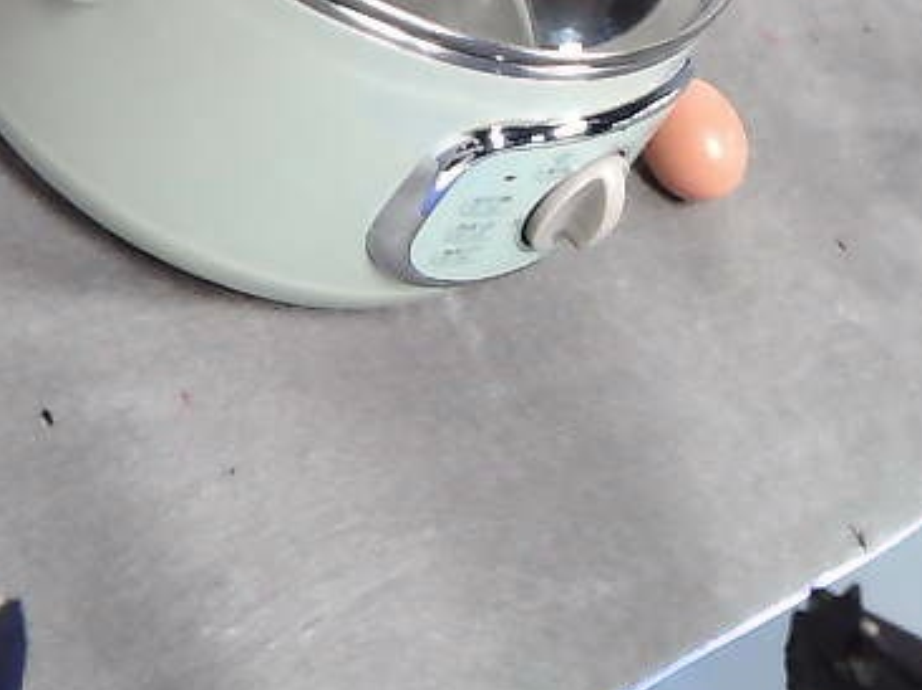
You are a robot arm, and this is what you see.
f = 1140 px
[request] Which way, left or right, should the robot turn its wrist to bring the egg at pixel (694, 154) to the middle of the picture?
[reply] right
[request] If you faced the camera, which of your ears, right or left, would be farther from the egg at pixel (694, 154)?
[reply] right
